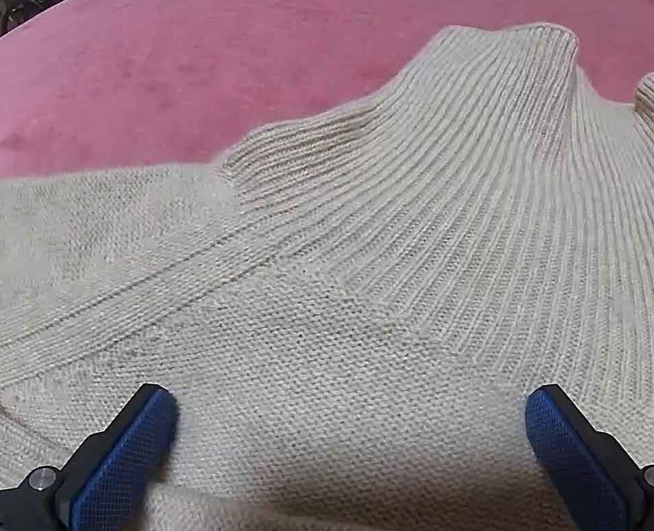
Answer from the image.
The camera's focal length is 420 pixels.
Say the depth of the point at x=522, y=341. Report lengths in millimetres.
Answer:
110 mm
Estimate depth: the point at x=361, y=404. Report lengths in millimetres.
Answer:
102 mm
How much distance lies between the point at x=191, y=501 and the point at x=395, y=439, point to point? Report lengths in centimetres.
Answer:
5.2 cm
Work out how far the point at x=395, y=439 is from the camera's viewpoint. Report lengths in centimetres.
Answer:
9.5 cm
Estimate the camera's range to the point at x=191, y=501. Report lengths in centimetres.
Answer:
8.5 cm
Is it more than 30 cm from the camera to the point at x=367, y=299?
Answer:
no
